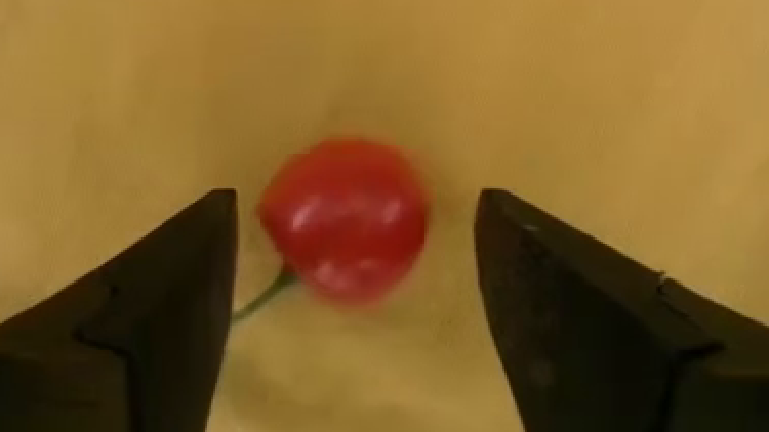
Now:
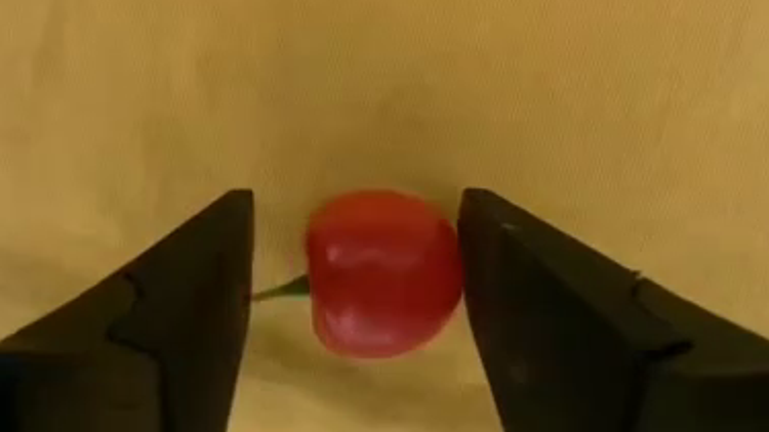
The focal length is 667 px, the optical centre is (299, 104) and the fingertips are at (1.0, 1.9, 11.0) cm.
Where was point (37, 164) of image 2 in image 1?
out of view
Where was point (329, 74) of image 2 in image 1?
[273, 81]
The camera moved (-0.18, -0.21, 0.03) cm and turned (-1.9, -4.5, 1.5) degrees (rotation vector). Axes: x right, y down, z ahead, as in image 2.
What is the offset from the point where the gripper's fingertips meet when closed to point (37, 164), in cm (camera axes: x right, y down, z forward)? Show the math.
In image 1: out of view, so can't triangulate
Depth by eye: about 11.9 cm
Right of the camera = (x - centre x) * depth / focal length = (37 - 299) * 11.9 / 667 = -4.7 cm
Down from the camera = (y - centre y) * depth / focal length = (164 - 104) * 11.9 / 667 = 1.1 cm
From the fingertips = (right, down, depth) - fingertips = (-4.7, 1.1, 11.9) - (1.0, 1.9, 11.0) = (-5.7, -0.8, 0.9) cm
Is that point where the fingertips would close? no
